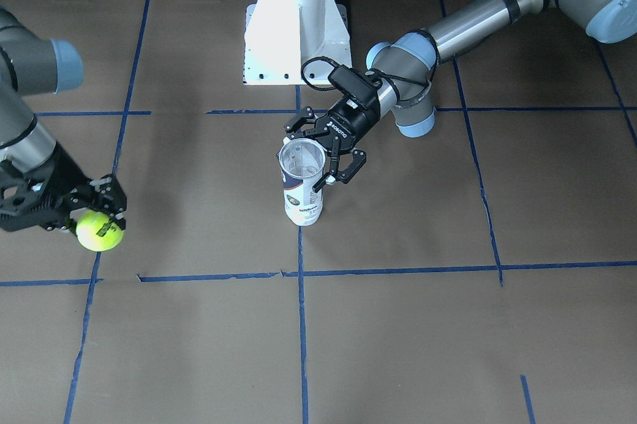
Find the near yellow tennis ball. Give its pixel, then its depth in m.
(95, 230), 0.660 m
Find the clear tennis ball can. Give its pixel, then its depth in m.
(302, 161), 0.772 m
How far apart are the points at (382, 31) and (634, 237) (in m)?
0.771
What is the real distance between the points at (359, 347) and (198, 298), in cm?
31.9
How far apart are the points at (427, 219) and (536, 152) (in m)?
0.326
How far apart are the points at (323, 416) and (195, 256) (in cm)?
38.7
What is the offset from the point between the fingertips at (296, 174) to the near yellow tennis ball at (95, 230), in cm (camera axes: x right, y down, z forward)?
-30.9, 9.6, -5.9
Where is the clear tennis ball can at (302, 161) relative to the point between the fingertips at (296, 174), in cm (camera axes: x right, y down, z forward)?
0.6, -3.0, 5.4
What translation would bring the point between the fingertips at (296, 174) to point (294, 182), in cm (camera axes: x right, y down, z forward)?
-0.3, 1.6, -1.1
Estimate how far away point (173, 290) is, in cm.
81.3
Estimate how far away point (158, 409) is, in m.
0.726
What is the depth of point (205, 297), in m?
0.807
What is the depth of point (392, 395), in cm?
74.9
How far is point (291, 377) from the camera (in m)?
0.755
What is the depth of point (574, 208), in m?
0.922
